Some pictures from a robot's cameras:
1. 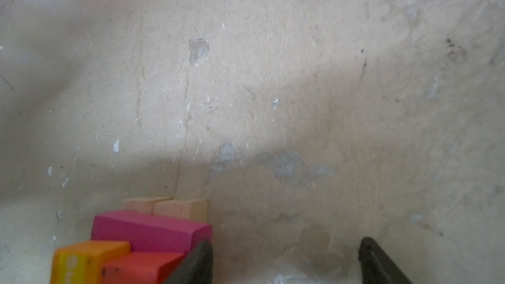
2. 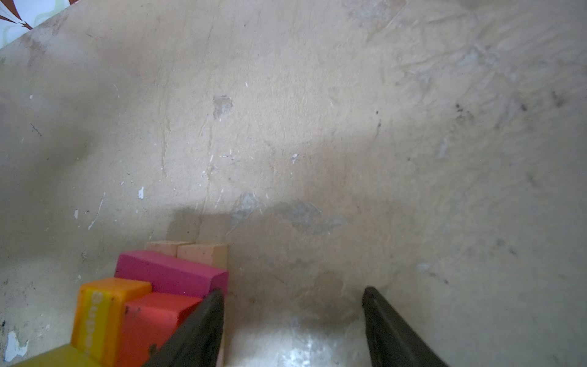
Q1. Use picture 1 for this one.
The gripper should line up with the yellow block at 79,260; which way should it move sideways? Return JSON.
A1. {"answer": "left"}

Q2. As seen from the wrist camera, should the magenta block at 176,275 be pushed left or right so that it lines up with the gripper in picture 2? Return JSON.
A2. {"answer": "right"}

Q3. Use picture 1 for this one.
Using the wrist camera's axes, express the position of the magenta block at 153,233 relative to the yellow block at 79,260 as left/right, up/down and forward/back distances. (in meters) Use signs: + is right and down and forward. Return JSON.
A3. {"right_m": 0.025, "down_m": -0.006, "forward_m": 0.008}

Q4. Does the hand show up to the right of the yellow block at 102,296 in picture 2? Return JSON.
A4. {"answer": true}

